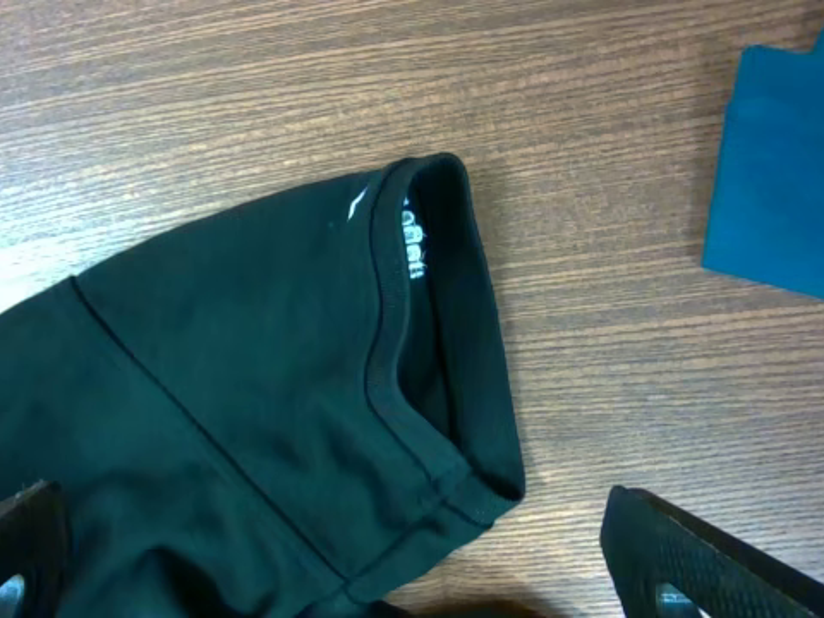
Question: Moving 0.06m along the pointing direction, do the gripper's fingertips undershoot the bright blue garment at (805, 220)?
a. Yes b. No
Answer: a

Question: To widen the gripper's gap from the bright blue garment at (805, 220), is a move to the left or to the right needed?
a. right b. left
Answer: b

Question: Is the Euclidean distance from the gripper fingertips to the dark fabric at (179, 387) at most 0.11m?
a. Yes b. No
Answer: b

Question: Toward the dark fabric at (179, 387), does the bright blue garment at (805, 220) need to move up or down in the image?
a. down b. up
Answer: a

